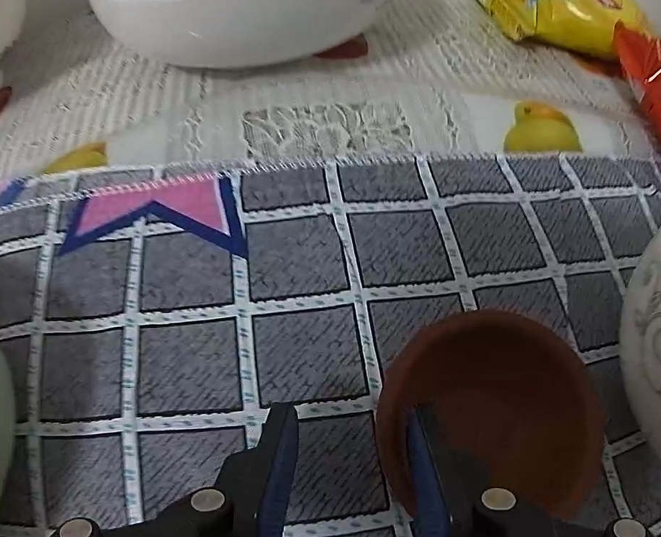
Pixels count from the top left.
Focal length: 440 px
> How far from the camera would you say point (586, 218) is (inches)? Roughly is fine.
7
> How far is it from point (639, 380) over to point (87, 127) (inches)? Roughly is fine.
11
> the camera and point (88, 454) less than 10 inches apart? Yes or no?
Yes.
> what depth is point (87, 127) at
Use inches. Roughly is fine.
8
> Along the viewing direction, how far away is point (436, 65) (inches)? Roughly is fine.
10
